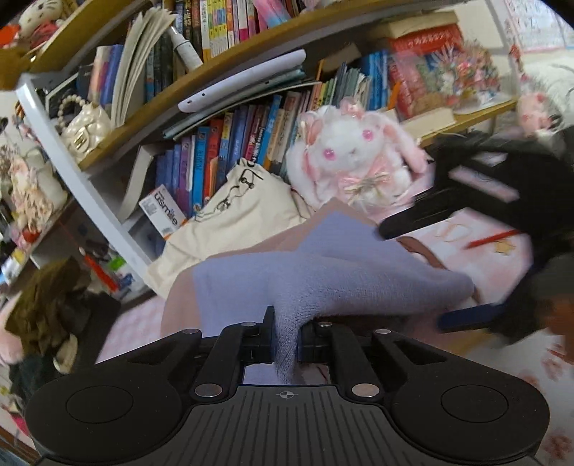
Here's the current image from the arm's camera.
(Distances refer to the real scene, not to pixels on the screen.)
range point (240, 36) to point (244, 151): 23.0 centimetres
pixel of the plush rabbit: (353, 158)
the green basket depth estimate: no green basket in view
